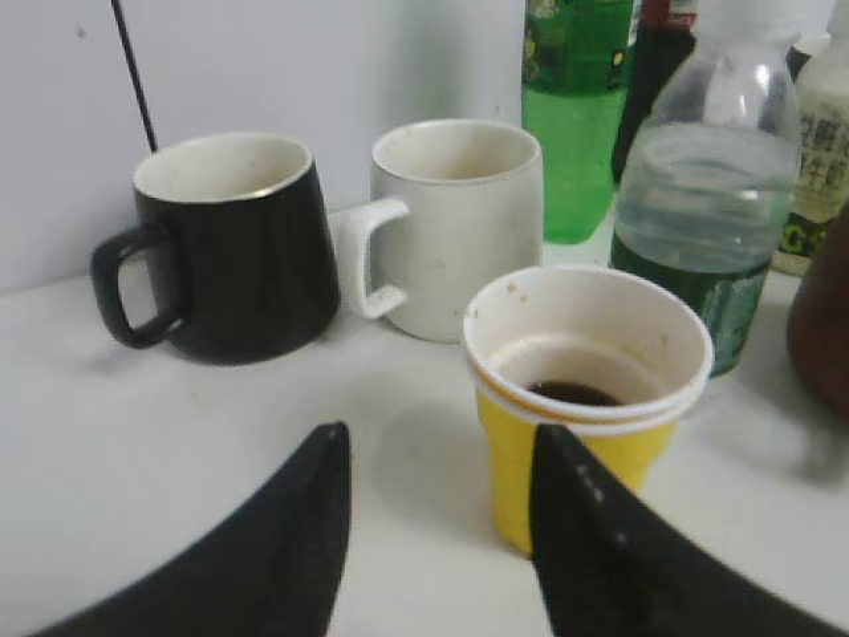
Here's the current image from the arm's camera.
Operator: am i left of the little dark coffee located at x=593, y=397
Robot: yes
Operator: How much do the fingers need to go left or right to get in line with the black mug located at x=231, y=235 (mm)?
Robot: left: 86 mm
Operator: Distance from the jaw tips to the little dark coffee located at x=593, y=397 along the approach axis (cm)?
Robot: about 10.0 cm
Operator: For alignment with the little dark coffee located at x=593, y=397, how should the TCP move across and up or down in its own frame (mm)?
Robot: right: 55 mm; down: 38 mm
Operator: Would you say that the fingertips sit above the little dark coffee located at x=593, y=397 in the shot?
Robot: no
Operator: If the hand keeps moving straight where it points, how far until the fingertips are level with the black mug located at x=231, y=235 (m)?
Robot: about 0.168 m
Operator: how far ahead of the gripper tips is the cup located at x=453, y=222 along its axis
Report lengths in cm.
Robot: about 18.2 cm
